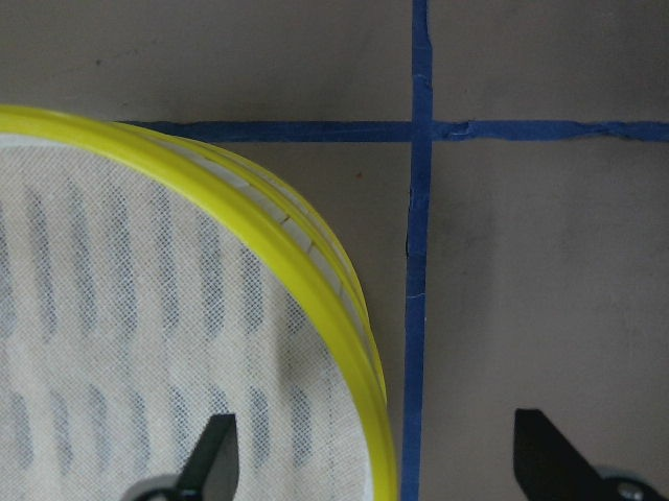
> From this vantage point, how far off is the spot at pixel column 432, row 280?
25.2 centimeters
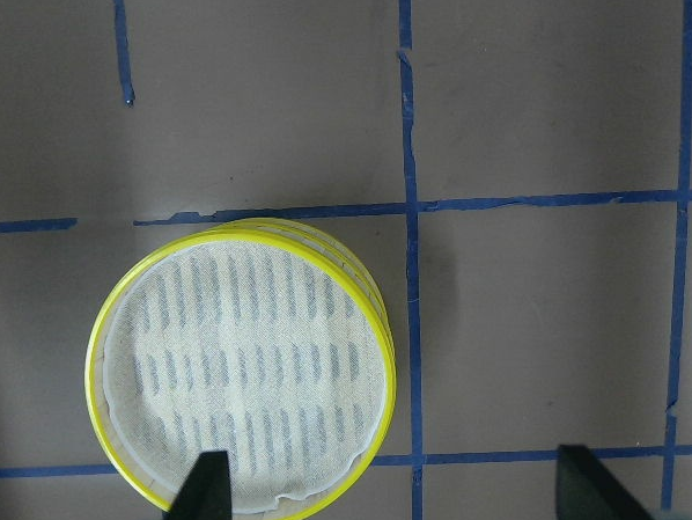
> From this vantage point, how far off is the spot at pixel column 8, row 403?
51.3 centimeters
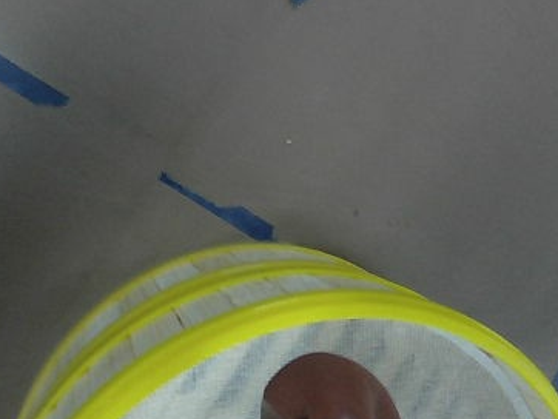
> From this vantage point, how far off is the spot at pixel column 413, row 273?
36.7 centimeters
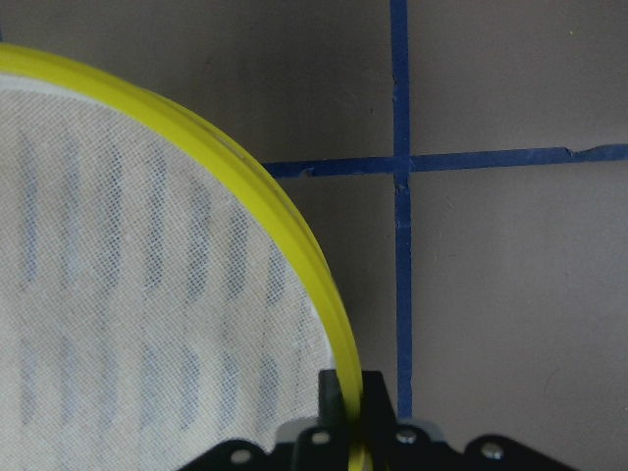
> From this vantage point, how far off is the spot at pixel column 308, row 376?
16.3 centimeters
